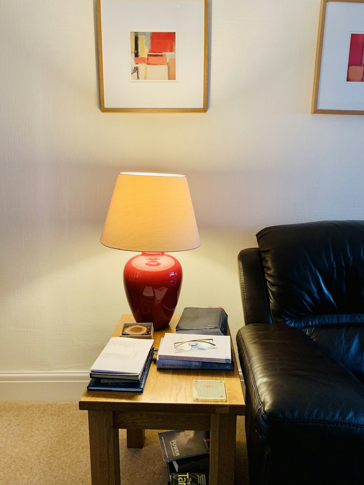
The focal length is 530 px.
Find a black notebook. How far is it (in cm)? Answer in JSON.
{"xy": [203, 320], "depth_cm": 184.5}
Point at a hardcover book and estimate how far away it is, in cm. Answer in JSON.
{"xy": [193, 364], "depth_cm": 162.4}
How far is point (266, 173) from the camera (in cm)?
209.6
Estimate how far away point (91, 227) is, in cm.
212.7
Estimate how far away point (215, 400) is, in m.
1.497
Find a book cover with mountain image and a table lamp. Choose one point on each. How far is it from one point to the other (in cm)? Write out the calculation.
Book cover with mountain image: pixel (183, 444), depth ≈ 180.5 cm
Table lamp: pixel (154, 236), depth ≈ 171.0 cm
Difference in the image plane ≈ 70.9 cm
Depth difference = 180.5 − 171.0 = 9.5 cm
Total distance = √(difference in the image plane² + depth difference²) = √(70.9² + 9.5²) = 71.5 cm
